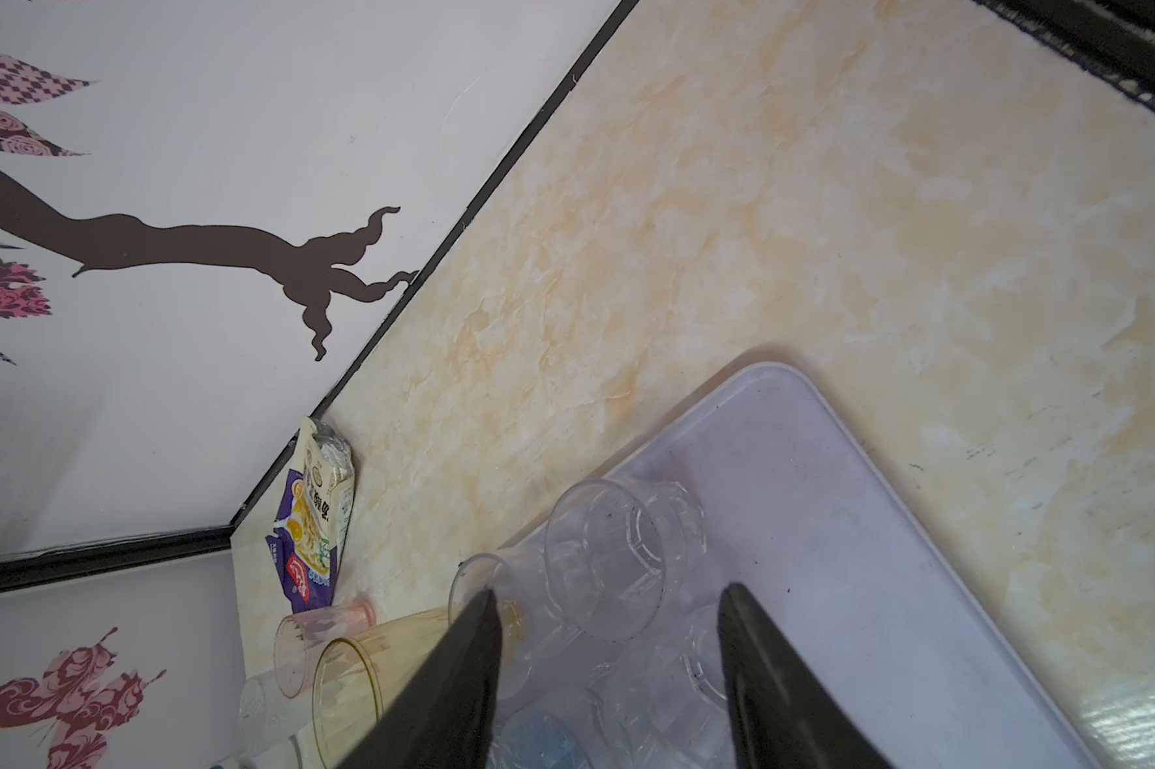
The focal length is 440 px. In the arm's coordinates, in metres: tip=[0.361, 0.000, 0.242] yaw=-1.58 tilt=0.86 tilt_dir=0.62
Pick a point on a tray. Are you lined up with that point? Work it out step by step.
Tray: at (815, 532)
Spot straight below the gripper: (805, 504)
Gap right in the picture ≈ 0.004 m
Gap up in the picture ≈ -0.016 m
Picture right, in the arm's axes = (cos(yaw), sin(yaw)) = (cos(-1.58), sin(-1.58)) = (-0.009, -1.000)
Picture up, in the arm's axes = (-sin(yaw), cos(yaw)) = (1.000, -0.009)
Move = gap right * picture right + gap up * picture up = 0.004 * (-0.009, -1.000) + (-0.016) * (1.000, -0.009) = (-0.016, -0.004) m
Target = tip + move = (0.361, 0.000) + (-0.016, -0.004) = (0.345, -0.004) m
Length of the move = sqrt((-0.016)^2 + (-0.004)^2) = 0.016 m
Lined up (within 0.02 m)? 0.016 < 0.02, so yes
